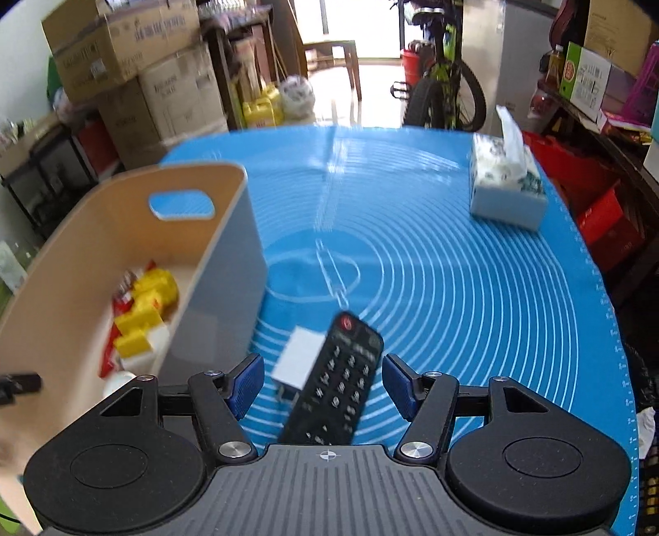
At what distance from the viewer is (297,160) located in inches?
16.72

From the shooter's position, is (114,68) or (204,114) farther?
(204,114)

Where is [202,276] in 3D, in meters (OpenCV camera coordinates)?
(-0.066, -0.007, 0.152)

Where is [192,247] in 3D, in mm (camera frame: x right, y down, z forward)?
(-141, -45, 298)

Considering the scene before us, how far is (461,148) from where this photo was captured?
0.419 metres

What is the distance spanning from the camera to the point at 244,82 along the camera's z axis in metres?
1.213

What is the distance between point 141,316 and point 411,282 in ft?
0.782

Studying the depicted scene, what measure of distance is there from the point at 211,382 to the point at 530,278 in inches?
12.00

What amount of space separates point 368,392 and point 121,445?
0.614 feet

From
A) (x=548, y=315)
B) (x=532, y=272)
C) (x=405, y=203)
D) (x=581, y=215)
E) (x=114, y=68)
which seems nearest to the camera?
(x=548, y=315)

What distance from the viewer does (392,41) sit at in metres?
2.177

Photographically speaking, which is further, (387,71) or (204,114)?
(387,71)

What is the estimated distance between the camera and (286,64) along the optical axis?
1524mm

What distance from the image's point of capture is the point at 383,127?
0.473 meters

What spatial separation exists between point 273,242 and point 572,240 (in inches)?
14.44

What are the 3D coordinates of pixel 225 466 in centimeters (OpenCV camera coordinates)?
(-2.1, 3.5, 5.2)

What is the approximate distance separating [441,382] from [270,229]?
0.287 meters

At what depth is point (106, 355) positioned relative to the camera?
0.213 meters

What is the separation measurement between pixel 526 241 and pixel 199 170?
345 millimetres

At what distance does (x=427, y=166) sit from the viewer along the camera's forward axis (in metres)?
0.391

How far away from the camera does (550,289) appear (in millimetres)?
256

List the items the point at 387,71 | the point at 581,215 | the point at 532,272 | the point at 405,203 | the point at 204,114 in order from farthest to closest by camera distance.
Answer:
the point at 387,71 → the point at 204,114 → the point at 581,215 → the point at 405,203 → the point at 532,272
